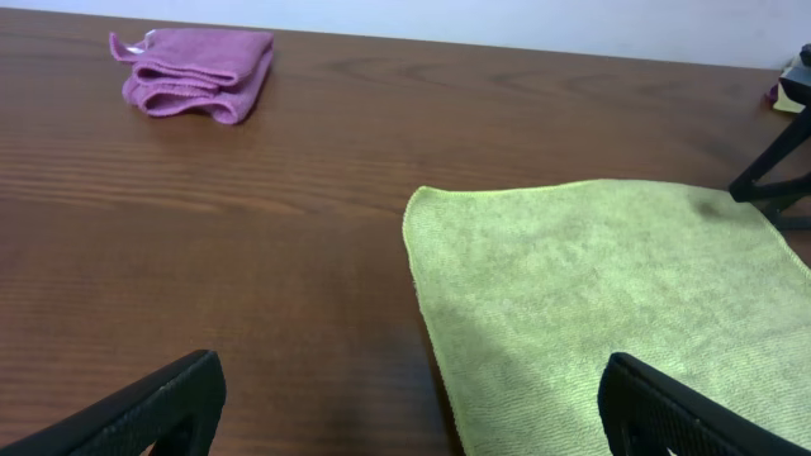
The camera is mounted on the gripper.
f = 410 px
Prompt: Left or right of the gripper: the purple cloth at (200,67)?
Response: Left.

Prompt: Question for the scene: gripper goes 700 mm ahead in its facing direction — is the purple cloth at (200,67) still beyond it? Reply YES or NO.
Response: NO.

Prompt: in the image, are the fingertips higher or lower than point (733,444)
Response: Higher.

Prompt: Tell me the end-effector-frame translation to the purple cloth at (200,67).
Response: Left: 186 mm, then up: 41 mm, then forward: 321 mm.

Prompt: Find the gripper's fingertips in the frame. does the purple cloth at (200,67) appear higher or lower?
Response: Higher.

